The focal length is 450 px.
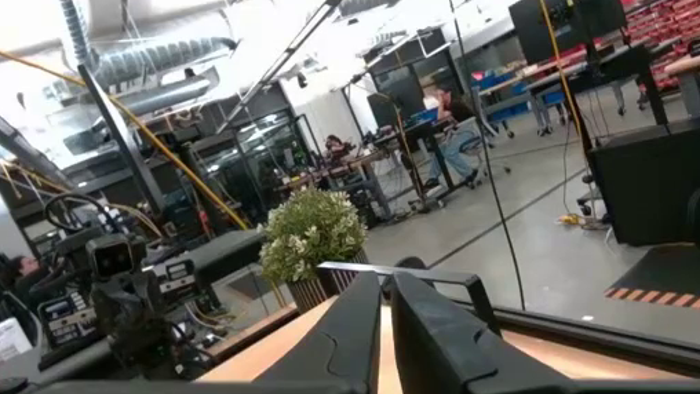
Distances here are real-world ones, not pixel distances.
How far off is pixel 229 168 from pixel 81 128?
1497 millimetres

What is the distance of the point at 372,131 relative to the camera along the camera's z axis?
512.1cm

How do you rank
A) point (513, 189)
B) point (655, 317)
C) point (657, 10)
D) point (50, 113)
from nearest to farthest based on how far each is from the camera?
point (655, 317) → point (657, 10) → point (513, 189) → point (50, 113)

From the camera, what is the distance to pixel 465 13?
4.95m

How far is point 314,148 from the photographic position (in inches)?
200.80

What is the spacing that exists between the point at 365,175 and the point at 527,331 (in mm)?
4407

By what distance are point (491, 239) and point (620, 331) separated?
291.6cm

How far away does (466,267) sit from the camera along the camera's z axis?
2.88m

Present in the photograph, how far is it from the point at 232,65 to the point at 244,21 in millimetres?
507

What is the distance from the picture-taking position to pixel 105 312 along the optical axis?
0.52 metres

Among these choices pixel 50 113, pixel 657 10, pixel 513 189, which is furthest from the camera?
pixel 50 113

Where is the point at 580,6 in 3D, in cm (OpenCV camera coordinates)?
(118.7, -97.9, 231.6)

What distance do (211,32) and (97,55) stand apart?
3.627 feet

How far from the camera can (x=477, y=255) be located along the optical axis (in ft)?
9.89

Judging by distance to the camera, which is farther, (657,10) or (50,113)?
(50,113)

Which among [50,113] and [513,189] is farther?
[50,113]

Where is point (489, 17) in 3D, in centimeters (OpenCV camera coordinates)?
(152.7, -195.9, 493.0)

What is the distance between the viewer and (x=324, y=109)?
516.9 cm

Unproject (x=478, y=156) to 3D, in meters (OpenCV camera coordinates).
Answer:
(1.368, -0.428, 4.771)

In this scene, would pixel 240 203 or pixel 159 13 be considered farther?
pixel 240 203

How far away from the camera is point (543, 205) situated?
3511 millimetres

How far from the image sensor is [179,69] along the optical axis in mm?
4836

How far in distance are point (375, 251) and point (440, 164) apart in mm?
1371
